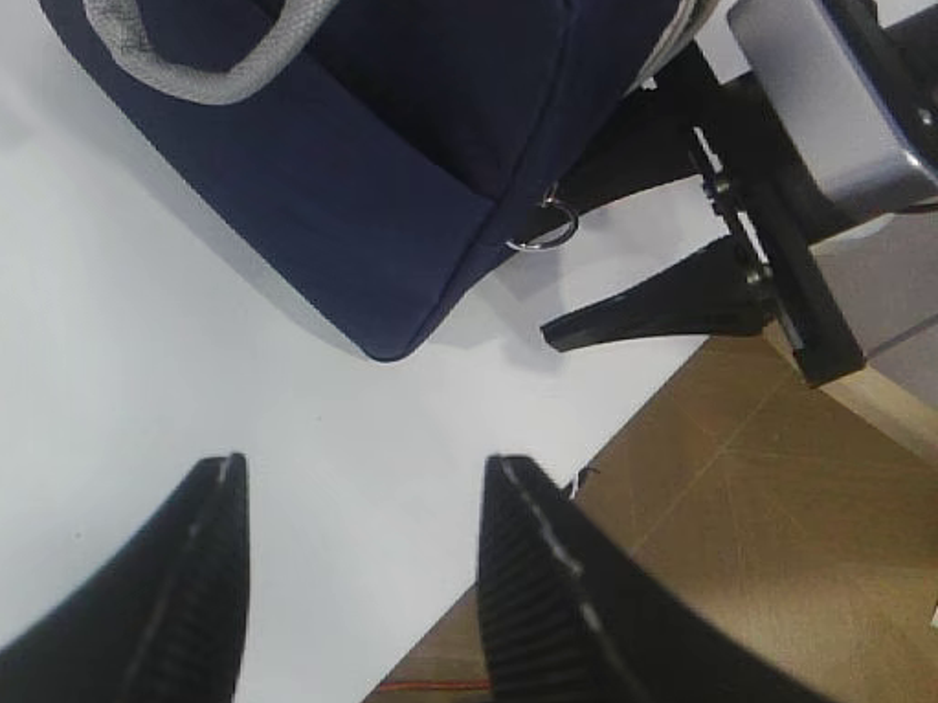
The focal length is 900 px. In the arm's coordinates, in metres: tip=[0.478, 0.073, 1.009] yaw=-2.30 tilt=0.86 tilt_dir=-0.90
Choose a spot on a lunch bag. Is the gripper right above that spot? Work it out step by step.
Lunch bag: pixel (371, 72)
Where the gripper would land: (231, 671)
Error right in the picture ≈ 0.018 m
Error up in the picture ≈ 0.151 m
Picture right, in the arm's axes = (cos(yaw), sin(yaw)) = (cos(-2.30), sin(-2.30)) = (-0.666, -0.746)
Picture up, in the arm's axes = (-sin(yaw), cos(yaw)) = (0.746, -0.666)
Move = error right × picture right + error up × picture up = 0.018 × (-0.666, -0.746) + 0.151 × (0.746, -0.666) = (0.101, -0.114) m
Goal = tip + move = (0.478, 0.073) + (0.101, -0.114) = (0.579, -0.041) m
Distance to move = √(0.101² + (-0.114)²) = 0.152 m
Lined up (within 0.02 m)? 0.152 ≥ 0.02, so no
